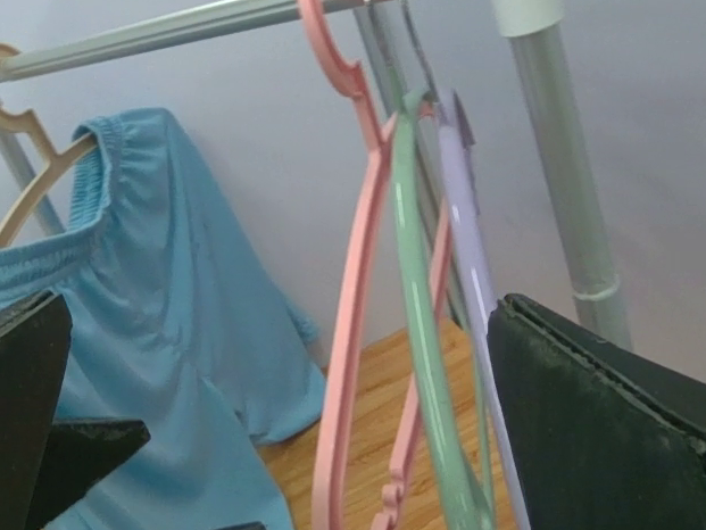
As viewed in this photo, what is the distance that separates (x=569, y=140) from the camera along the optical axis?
327mm

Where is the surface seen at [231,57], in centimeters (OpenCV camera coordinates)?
(-14.6, -24.7, 85.1)

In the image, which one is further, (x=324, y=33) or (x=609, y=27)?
(x=609, y=27)

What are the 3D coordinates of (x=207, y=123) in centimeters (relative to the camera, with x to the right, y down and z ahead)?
(-17.7, -17.2, 86.7)

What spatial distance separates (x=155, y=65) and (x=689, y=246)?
58.4 cm

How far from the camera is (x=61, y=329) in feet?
0.477

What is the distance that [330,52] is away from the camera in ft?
1.128

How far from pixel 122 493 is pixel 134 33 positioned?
461 millimetres

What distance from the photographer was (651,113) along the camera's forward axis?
524 mm

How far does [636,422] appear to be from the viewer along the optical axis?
91 mm

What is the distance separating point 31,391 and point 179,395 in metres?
0.637

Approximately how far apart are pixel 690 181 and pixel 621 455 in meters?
0.477

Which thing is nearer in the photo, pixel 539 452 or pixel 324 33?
pixel 539 452

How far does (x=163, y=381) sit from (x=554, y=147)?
0.512 metres

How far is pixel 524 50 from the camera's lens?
309mm

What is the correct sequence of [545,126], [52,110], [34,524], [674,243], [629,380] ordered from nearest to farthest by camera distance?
[629,380], [34,524], [545,126], [674,243], [52,110]

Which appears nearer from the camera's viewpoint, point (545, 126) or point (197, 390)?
point (545, 126)

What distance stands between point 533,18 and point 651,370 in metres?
0.228

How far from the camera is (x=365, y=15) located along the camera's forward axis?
34.73 inches

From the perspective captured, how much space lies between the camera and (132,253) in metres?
0.708

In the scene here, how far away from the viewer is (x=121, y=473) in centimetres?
70.3

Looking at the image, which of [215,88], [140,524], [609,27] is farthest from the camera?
[215,88]

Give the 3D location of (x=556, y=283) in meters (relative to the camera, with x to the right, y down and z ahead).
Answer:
(0.205, 0.018, 0.779)
